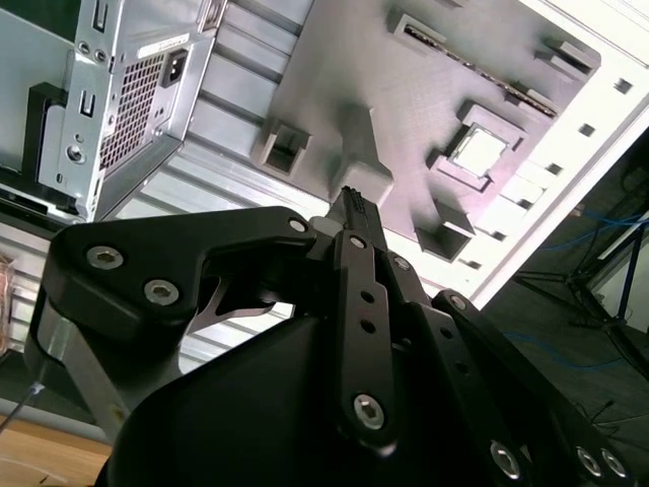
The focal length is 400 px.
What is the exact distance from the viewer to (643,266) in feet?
4.100

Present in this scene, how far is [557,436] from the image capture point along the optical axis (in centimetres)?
8.3

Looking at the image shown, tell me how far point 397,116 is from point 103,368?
31.2 cm

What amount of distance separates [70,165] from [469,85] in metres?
0.286

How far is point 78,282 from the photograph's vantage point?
0.230 ft

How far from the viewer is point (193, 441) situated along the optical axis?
0.056m

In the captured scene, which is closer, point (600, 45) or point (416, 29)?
point (416, 29)

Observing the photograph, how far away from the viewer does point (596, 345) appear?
164.1cm

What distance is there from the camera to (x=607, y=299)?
1.296 meters

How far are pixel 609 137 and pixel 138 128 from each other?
38.4 centimetres

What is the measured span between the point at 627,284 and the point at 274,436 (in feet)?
4.501

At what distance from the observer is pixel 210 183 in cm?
38.3

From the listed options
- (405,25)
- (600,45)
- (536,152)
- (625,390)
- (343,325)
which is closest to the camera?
(343,325)

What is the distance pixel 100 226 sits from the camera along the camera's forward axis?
8.3 centimetres

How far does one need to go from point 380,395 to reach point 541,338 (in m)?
1.802

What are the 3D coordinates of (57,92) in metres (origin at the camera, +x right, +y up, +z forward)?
(-0.122, 0.067, 0.181)

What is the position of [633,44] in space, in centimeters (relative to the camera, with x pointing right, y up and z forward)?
(23.9, 15.1, 30.7)

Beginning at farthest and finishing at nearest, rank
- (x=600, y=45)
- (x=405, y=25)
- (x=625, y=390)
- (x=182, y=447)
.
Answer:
1. (x=625, y=390)
2. (x=600, y=45)
3. (x=405, y=25)
4. (x=182, y=447)

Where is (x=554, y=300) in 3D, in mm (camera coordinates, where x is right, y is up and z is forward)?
(841, -221, 1453)

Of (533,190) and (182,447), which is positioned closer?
(182,447)

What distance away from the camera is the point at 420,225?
0.394 meters

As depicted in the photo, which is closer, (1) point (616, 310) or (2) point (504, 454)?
(2) point (504, 454)

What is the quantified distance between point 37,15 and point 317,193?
244mm
